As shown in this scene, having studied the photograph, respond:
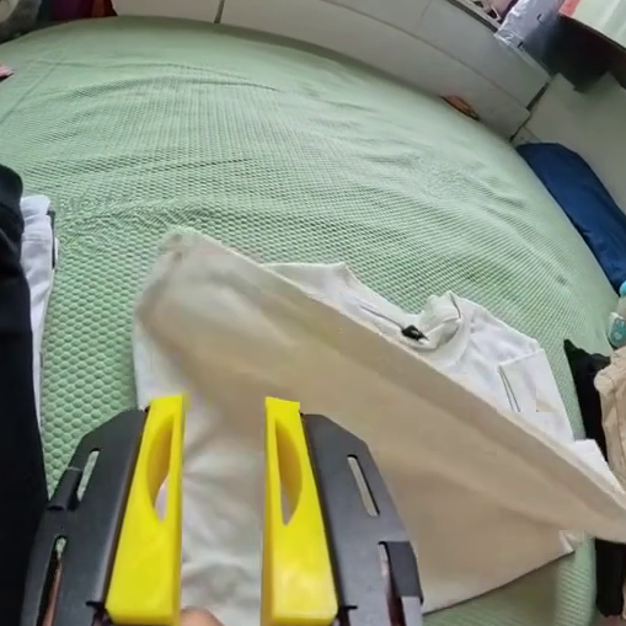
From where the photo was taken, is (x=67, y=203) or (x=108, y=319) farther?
(x=67, y=203)

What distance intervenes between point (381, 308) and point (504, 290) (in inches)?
10.97

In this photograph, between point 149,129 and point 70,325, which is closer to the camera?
point 70,325

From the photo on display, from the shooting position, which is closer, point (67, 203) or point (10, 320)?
point (10, 320)

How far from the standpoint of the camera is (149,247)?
0.955ft

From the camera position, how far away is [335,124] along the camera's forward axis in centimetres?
63.5

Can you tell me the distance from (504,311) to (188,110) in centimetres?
54.3

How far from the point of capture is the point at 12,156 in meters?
0.32

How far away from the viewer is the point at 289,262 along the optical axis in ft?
1.11

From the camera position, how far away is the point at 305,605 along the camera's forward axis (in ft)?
0.17

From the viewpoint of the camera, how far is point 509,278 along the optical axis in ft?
1.76

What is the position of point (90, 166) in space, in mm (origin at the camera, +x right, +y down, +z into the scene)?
(-238, -188, 340)

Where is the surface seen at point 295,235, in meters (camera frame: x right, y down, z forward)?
(-0.016, -0.081, 0.368)

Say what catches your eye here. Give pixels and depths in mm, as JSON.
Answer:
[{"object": "green bed", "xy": [221, 130], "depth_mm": 462}]

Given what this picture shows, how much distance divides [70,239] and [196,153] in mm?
198

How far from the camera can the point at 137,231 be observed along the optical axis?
0.967 ft

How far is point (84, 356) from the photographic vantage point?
0.692ft

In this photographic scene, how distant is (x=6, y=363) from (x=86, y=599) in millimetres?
156
